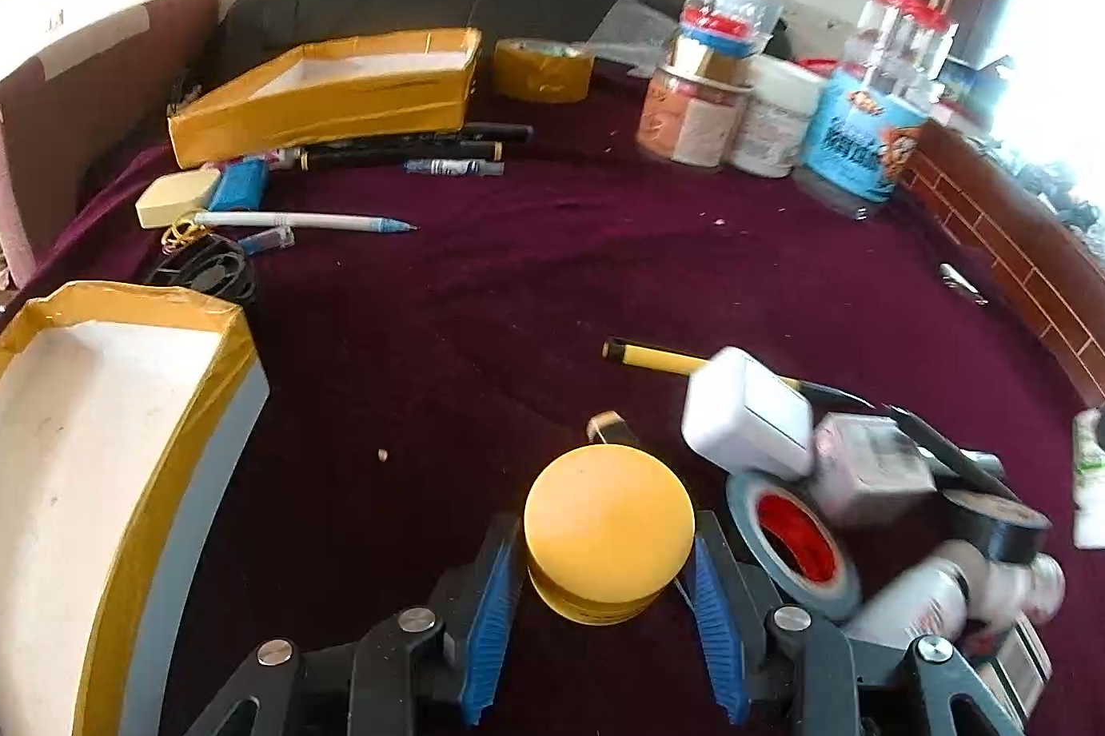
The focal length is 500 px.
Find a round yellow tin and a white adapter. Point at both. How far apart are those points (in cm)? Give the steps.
Round yellow tin: pixel (609, 514), depth ≈ 10.7 cm
White adapter: pixel (747, 410), depth ≈ 16.4 cm
Gap across the image ≈ 5.3 cm
Depth gap = 16.4 - 10.7 = 5.7 cm
Distance = sqrt(gap across the image^2 + depth gap^2) = sqrt(5.3^2 + 5.7^2) = 7.8 cm
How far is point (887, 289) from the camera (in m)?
0.330
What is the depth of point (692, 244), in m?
0.294
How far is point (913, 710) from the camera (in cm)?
5.2
